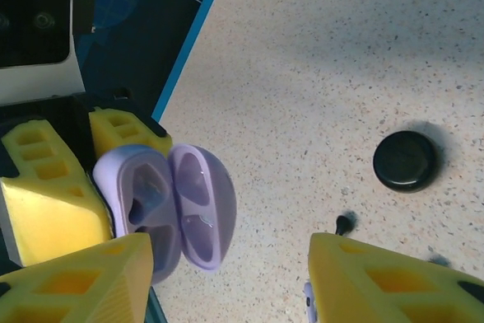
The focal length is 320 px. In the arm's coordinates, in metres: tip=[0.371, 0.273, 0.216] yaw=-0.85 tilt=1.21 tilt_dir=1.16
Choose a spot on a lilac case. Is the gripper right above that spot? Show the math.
Lilac case: pixel (179, 199)
Where the gripper would land: (469, 288)
Offset right in the image ~ -0.023 m
Offset up in the image ~ 0.019 m
Image right, in the arm's axes = (cos(yaw), sin(yaw)) = (cos(-0.85), sin(-0.85)) = (0.660, -0.751)
Image up, in the arm's axes = (-sin(yaw), cos(yaw)) = (0.751, 0.660)
Move = offset right * image right + offset up * image up = -0.023 * (0.660, -0.751) + 0.019 * (0.751, 0.660) = (-0.001, 0.030) m
New position = tip + move = (0.371, 0.273) + (-0.001, 0.030) = (0.370, 0.303) m
Distance to move = sqrt((-0.001)**2 + 0.030**2) = 0.030 m
Lined up (within 0.02 m)? 0.030 >= 0.02, so no
